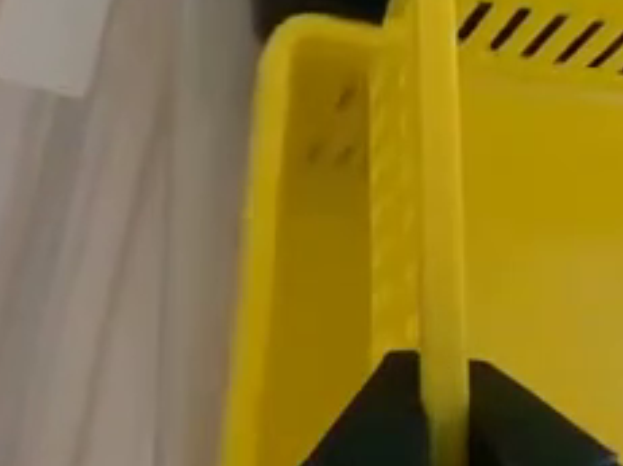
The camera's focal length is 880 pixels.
Q1. I want to know how far the spot at x=591, y=173 is from the camera.
a) 35.5 centimetres b) 9.6 centimetres c) 68.1 centimetres d) 18.5 centimetres
A1. d

Q2. Am I right that the spot at x=494, y=329 is closer to the camera than the spot at x=198, y=338, or not?
a) No b) Yes
A2. b

Q3. Report the depth value at the spot at x=49, y=189.
a) 36.1 centimetres b) 75.4 centimetres
A3. a

Q4. Report the depth value at the spot at x=57, y=461.
a) 33.7 centimetres b) 15.9 centimetres
A4. a

